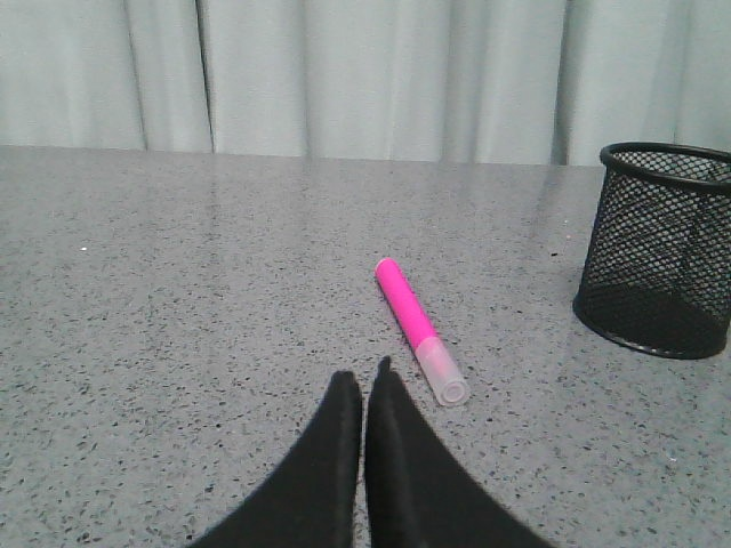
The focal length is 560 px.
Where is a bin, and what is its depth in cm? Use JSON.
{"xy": [659, 247], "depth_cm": 28.6}
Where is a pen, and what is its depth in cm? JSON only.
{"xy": [419, 327], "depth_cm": 28.9}
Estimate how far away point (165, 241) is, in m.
0.402
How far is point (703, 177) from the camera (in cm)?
32.1
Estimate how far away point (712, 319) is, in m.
0.296
